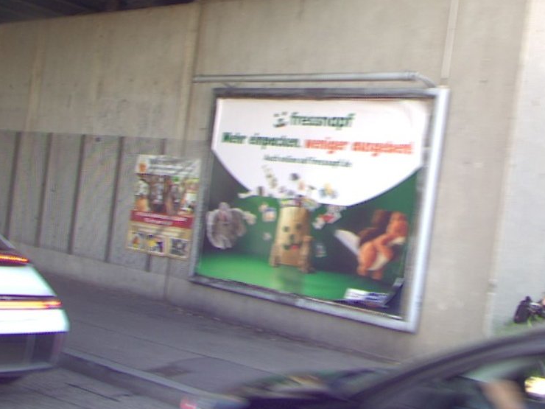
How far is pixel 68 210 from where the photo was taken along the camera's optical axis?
1327cm

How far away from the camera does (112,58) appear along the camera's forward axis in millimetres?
12824

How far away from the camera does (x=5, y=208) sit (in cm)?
1463

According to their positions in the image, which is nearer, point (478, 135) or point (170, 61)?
point (478, 135)

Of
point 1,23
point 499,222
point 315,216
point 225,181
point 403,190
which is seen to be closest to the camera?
point 499,222

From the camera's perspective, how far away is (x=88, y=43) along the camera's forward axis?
13.3 meters

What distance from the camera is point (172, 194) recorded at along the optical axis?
37.2ft

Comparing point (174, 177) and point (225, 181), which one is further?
point (174, 177)

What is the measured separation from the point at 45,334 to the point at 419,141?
4.67 metres

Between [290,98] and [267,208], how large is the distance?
1.44 metres

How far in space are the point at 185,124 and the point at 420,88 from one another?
4217mm

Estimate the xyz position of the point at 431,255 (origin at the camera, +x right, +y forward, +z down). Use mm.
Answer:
(1848, 8232, 564)

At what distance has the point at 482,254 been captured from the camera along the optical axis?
7.82 meters

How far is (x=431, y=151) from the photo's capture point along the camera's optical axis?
26.9 feet

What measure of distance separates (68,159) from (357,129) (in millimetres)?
6325

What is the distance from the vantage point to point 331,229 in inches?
359

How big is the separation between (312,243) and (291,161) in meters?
1.13

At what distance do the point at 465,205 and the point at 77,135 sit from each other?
769cm

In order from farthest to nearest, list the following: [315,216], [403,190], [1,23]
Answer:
1. [1,23]
2. [315,216]
3. [403,190]

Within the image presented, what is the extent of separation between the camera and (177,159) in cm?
1148

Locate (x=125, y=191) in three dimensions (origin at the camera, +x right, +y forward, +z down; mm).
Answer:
(-2351, 12198, -186)

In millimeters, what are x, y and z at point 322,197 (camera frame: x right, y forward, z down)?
(653, 9319, -77)

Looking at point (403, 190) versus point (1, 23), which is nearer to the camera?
point (403, 190)
